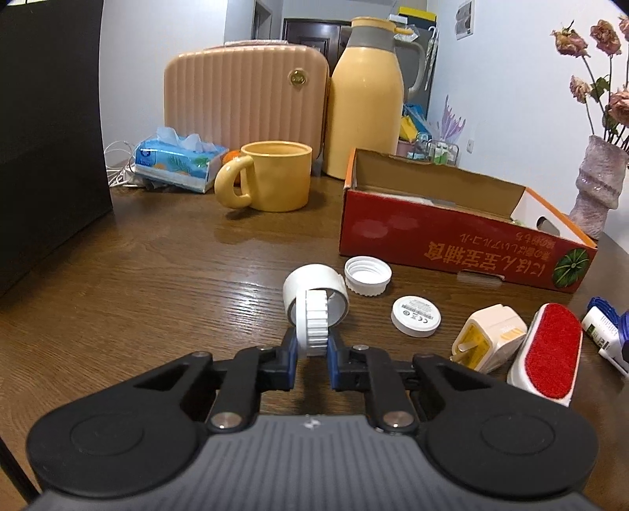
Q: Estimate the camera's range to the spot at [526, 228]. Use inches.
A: Estimated at 9.3 in.
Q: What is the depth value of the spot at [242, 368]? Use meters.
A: It's roughly 0.084 m from the lens.
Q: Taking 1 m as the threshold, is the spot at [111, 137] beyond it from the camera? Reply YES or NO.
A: YES
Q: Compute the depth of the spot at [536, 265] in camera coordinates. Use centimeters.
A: Looks like 25.6 cm.
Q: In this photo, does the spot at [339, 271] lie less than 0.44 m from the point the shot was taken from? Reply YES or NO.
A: YES
